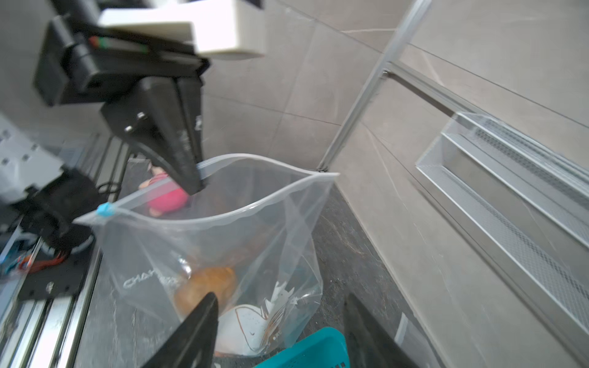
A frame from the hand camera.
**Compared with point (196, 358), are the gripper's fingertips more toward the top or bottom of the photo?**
The gripper's fingertips are nearer the top of the photo than point (196, 358).

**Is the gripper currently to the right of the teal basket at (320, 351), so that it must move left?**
No.

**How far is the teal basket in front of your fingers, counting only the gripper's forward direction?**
Counting only the direction the gripper points, the teal basket is ahead of the jaw tips by 13.6 centimeters.

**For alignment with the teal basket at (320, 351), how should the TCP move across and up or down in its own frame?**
The sideways and vertical offset from the gripper's axis to the teal basket at (320, 351) is 6.1 centimeters right and 31.3 centimeters down.

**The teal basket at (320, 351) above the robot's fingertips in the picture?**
No.

